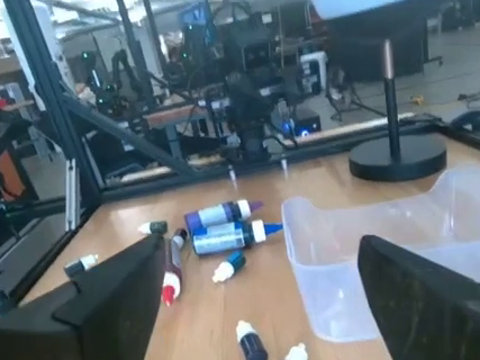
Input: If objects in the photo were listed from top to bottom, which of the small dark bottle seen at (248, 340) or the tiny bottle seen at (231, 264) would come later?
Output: the small dark bottle
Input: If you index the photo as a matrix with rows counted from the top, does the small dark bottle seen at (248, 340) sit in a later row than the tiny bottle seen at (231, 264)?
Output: yes
